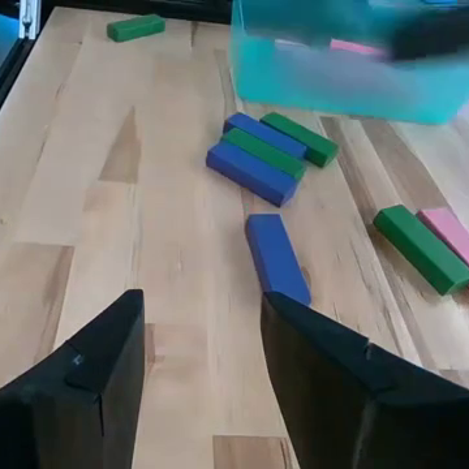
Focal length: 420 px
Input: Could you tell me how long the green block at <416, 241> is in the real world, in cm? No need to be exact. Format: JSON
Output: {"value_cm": 8}
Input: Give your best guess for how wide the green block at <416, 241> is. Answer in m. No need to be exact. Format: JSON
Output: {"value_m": 0.03}
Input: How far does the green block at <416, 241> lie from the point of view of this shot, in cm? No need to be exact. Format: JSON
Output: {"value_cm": 31}
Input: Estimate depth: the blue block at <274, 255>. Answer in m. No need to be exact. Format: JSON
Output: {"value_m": 0.29}
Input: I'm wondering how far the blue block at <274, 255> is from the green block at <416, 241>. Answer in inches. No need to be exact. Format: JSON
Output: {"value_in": 4}
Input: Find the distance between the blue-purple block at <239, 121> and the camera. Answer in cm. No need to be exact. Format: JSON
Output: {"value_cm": 39}
